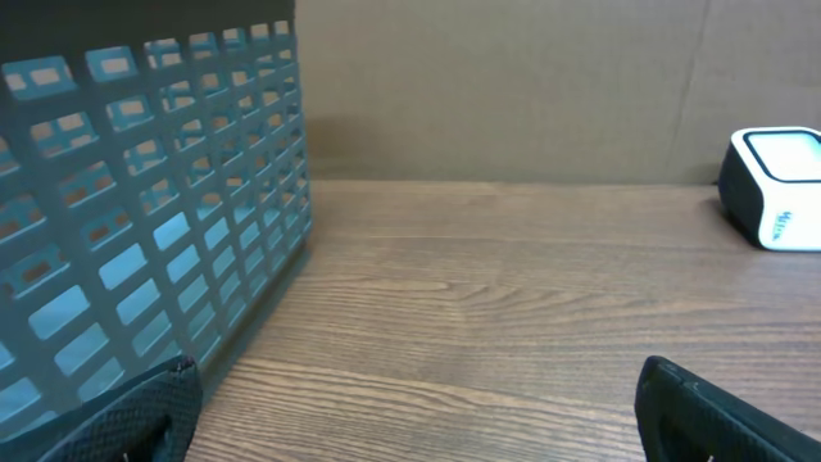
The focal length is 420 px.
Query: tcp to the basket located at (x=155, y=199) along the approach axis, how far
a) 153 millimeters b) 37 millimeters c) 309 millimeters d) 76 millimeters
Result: a
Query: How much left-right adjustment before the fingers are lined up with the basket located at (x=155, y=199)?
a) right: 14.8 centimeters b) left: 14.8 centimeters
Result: b
